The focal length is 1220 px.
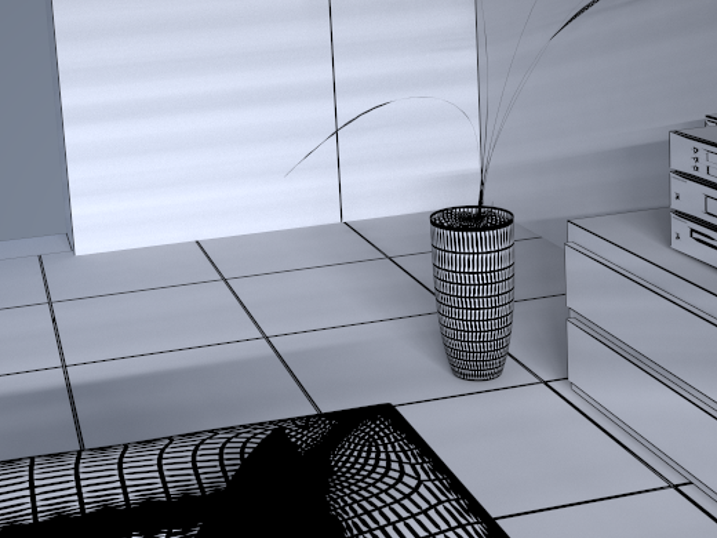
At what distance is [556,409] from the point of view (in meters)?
3.17

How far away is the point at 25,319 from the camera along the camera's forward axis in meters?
3.93

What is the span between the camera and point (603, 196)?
4.10 meters

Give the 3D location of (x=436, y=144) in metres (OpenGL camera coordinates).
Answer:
(0.31, 0.50, -4.93)

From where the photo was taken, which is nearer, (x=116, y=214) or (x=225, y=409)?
(x=225, y=409)

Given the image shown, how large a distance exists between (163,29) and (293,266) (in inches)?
40.1

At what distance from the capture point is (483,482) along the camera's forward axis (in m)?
2.81

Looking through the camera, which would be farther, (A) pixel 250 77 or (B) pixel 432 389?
(A) pixel 250 77

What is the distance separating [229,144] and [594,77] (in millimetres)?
1429

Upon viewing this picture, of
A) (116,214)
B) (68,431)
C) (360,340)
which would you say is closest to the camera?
(68,431)

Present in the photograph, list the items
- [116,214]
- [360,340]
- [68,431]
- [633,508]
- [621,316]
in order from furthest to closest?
1. [116,214]
2. [360,340]
3. [68,431]
4. [621,316]
5. [633,508]

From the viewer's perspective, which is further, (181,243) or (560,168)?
(181,243)

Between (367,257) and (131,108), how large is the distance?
3.43ft

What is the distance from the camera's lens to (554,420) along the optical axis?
3.11m

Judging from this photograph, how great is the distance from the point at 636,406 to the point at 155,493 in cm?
158

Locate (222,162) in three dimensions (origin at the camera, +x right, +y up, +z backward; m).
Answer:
(-0.52, 0.41, -4.68)

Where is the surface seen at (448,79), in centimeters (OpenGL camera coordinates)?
(36, 76, -487)

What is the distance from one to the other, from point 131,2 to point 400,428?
3.01 metres

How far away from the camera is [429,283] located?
413 centimetres

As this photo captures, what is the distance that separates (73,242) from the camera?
458 cm

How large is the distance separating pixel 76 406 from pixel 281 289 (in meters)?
1.04

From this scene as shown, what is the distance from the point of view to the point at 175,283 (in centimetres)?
423

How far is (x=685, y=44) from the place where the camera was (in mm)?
3498
